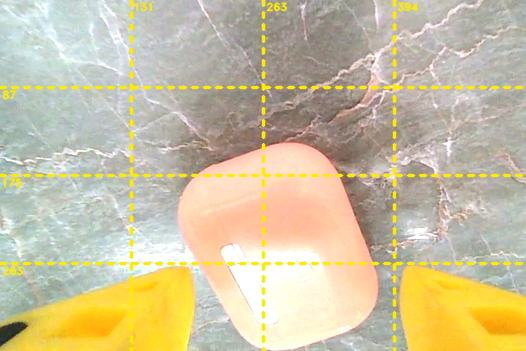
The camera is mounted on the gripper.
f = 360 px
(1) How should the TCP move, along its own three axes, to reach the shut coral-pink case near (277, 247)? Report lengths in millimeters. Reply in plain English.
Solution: About 5 mm to the left, 11 mm up and 1 mm forward.
